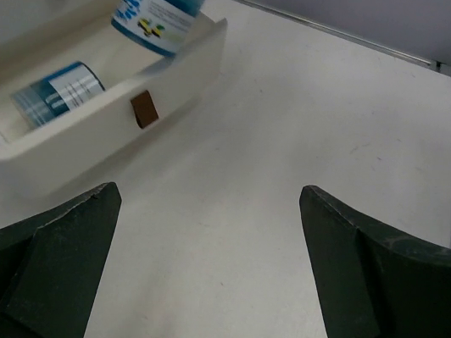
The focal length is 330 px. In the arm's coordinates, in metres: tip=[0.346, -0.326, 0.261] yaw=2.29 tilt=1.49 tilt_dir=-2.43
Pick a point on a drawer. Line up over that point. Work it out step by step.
Drawer: at (82, 139)
Spot straight below the gripper: (199, 301)
Gap right in the image ≈ -0.113 m
Gap up in the image ≈ 0.109 m
Image right, in the arm's axes = (cos(yaw), sin(yaw)) = (cos(2.29), sin(2.29)) = (-0.659, 0.752)
Image up, in the arm's axes = (-sin(yaw), cos(yaw)) = (-0.752, -0.659)
Move = gap right * image right + gap up * image up = -0.113 * (-0.659, 0.752) + 0.109 * (-0.752, -0.659) = (-0.008, -0.157) m
Goal = tip + move = (0.346, -0.326) + (-0.008, -0.157) = (0.338, -0.483) m
Length of the move = sqrt((-0.008)^2 + (-0.157)^2) = 0.157 m
Lined up to begin with (within 0.02 m)? 0.157 >= 0.02, so no
